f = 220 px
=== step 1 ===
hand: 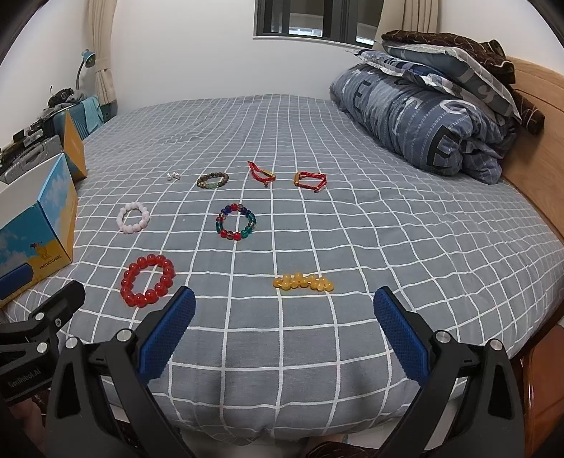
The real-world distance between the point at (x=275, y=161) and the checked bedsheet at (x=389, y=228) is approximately thirty-one centimetres.
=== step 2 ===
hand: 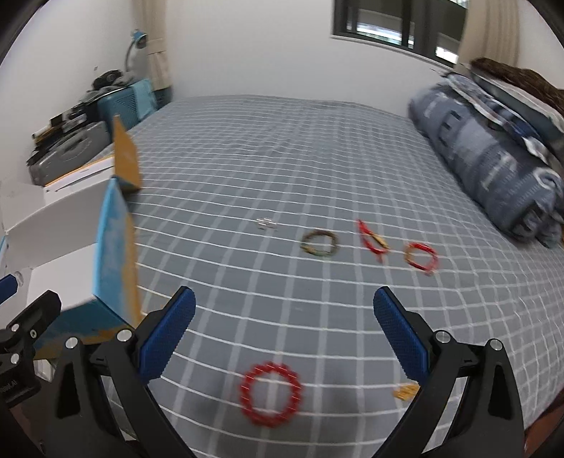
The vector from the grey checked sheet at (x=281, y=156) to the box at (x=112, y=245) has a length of fifty-one centimetres.
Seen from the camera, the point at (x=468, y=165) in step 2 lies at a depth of fifty centimetres.
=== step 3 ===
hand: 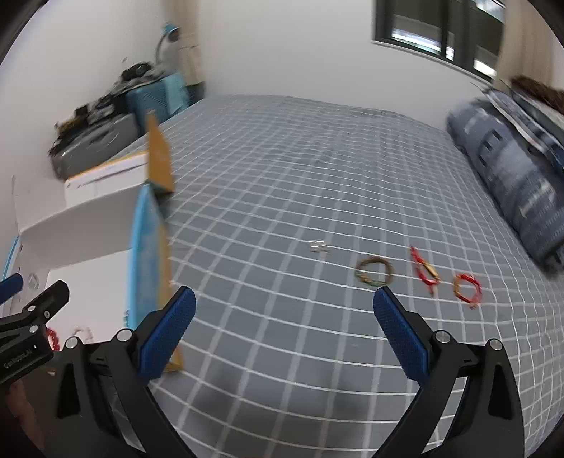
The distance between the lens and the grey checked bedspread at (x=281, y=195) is forty-seven centimetres.
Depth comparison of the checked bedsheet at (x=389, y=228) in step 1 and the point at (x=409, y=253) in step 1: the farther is the checked bedsheet at (x=389, y=228) in step 1.
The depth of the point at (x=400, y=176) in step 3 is fifty-eight centimetres.
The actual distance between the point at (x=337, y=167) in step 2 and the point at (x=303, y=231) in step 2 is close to thirty centimetres.
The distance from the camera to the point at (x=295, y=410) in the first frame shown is thirteen centimetres.
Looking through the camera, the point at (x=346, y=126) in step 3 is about eighty-three centimetres away.
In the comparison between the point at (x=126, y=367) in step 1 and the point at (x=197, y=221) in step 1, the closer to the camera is the point at (x=126, y=367) in step 1.
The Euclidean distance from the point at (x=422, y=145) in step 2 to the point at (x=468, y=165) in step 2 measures thirty-two centimetres.
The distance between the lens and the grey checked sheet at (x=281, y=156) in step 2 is sixty-two centimetres.
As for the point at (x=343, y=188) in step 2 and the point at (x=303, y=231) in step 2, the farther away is the point at (x=343, y=188) in step 2.
